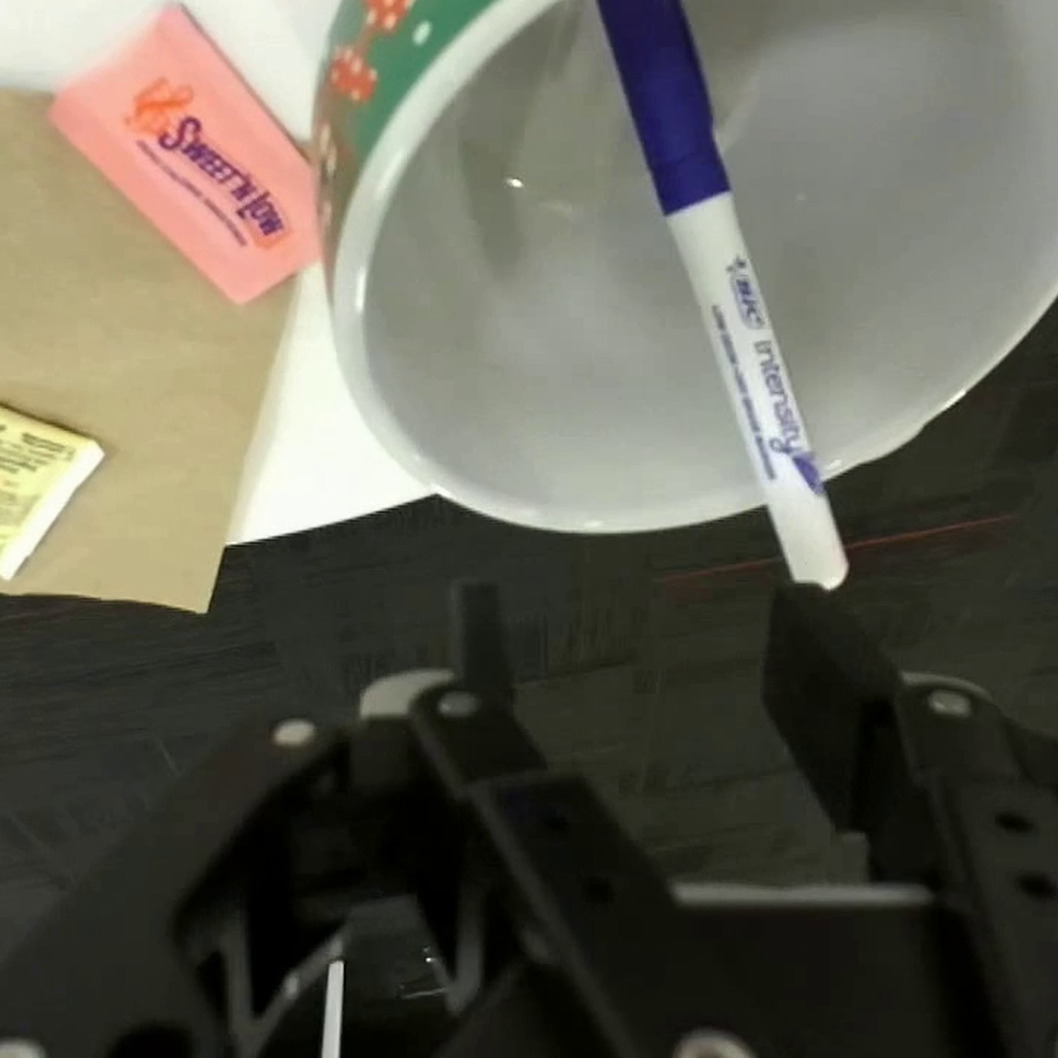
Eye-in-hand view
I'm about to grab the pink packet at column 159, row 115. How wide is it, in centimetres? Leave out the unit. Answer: 4
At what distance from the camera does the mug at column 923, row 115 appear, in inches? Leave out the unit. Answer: 7
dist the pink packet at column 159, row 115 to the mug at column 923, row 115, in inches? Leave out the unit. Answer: 6
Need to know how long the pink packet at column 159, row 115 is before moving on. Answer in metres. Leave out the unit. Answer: 0.06
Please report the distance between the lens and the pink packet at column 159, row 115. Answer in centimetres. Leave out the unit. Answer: 22
